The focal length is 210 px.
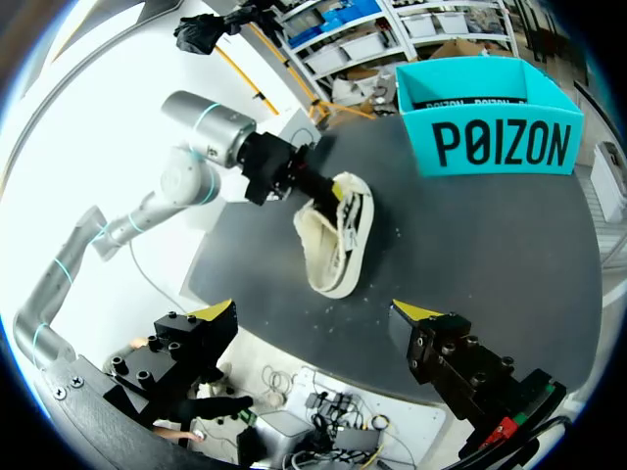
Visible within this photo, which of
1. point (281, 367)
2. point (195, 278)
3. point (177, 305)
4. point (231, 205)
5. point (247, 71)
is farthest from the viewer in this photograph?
point (247, 71)

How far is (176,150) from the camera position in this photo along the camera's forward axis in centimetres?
27.4

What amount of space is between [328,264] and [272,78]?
7.543 ft

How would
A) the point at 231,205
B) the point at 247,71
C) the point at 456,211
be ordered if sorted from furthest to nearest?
the point at 247,71 > the point at 231,205 > the point at 456,211

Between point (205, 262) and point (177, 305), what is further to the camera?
point (177, 305)

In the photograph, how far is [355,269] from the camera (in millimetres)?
337

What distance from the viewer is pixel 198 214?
1.516m

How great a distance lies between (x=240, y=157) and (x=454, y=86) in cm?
55.9

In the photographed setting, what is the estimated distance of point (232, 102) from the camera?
1631mm

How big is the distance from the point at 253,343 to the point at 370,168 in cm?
143.2

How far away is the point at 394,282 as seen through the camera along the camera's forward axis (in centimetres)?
31.0

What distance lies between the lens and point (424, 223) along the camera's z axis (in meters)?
0.328

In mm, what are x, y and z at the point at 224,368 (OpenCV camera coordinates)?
(-743, 1140, 1338)

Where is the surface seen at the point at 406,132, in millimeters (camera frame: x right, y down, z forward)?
(244, -263, 464)

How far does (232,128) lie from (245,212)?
452mm

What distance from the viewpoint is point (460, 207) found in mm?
298

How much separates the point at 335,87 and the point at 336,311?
2713 mm

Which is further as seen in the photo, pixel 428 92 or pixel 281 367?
pixel 281 367

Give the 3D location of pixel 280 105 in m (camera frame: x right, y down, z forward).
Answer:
(-0.394, -1.504, 2.105)

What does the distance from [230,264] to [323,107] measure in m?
2.203

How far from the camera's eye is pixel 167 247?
52.01 inches

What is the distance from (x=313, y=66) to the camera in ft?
5.761
